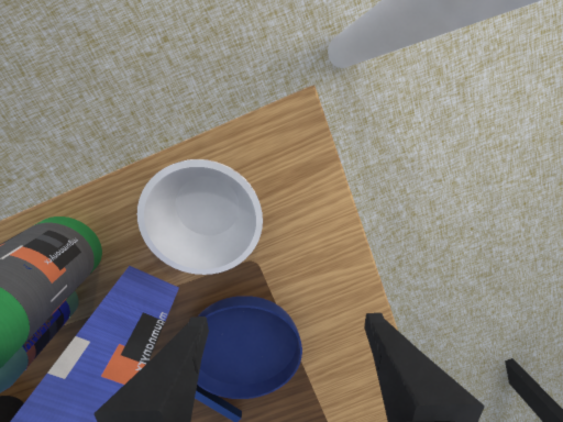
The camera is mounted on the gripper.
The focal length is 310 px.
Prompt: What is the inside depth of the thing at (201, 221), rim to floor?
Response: 34 millimetres

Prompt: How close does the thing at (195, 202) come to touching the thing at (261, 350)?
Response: 52 millimetres

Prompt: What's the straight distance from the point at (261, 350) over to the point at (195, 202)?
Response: 176 millimetres

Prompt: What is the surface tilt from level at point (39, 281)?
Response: 90°

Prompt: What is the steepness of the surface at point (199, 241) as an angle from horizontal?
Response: 54°

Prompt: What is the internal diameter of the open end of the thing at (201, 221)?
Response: 85 millimetres

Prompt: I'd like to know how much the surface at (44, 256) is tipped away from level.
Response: 90°

